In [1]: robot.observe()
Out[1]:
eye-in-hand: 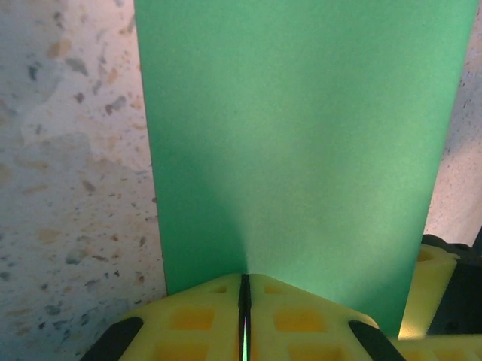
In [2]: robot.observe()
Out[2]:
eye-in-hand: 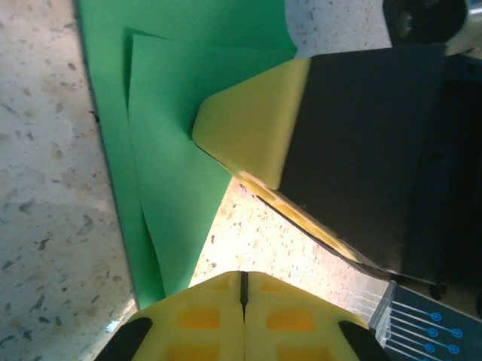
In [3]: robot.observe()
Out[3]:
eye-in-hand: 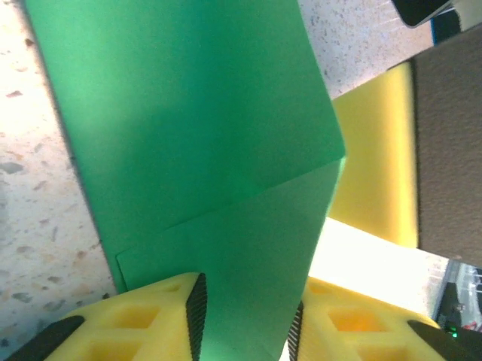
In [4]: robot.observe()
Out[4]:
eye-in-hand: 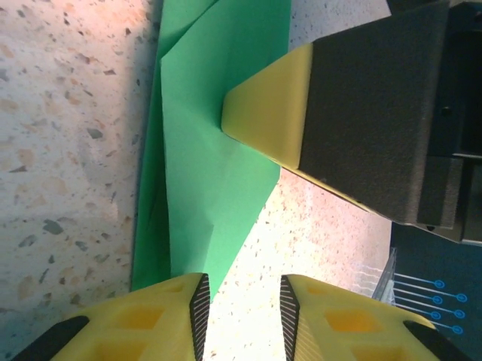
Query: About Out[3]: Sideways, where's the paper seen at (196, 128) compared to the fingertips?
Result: Probably 0.6 in left.
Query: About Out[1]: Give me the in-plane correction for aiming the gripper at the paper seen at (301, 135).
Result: You'd go 0.6 in right and 1.9 in up.
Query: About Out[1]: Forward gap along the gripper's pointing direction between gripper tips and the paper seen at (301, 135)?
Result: Looks like 0.3 in.
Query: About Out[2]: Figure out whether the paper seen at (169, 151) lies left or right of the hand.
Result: Left for the paper seen at (169, 151).
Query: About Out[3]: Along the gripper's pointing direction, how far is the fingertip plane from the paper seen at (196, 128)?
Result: 0.5 in along the approach axis.
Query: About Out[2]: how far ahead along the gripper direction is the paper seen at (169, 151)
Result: About 0.7 in, forward only.
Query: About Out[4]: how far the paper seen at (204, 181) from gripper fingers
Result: I'd put it at 1.7 in.
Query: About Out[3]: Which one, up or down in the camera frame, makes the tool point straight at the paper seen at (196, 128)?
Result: Move up in the image.
